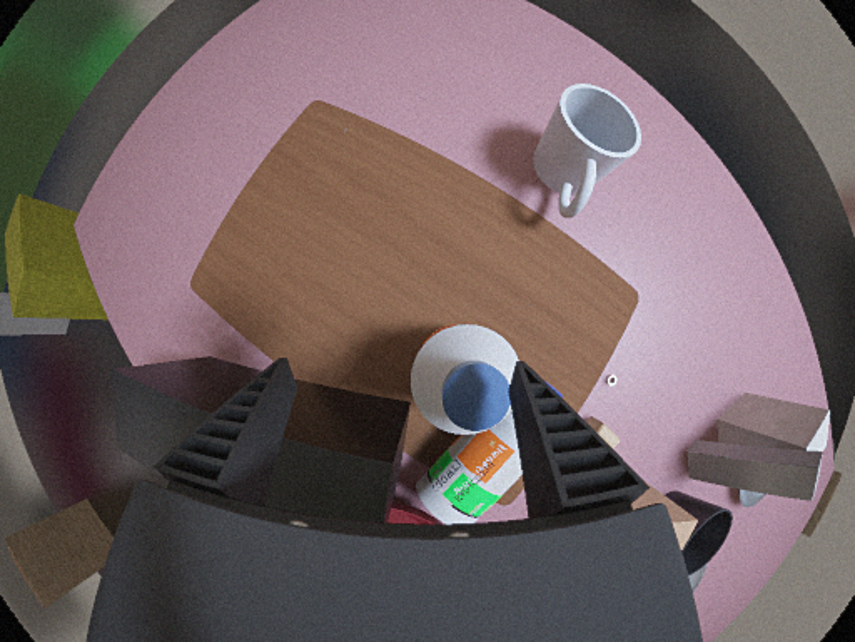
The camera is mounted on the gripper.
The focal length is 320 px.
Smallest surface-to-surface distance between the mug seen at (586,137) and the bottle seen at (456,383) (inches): 4.5
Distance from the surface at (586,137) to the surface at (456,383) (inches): 10.7
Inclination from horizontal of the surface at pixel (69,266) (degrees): 90
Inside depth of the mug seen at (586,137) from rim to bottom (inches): 3.4
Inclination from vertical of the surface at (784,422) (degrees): 0
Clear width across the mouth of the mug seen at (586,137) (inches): 2.5
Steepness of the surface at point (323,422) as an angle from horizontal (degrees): 90
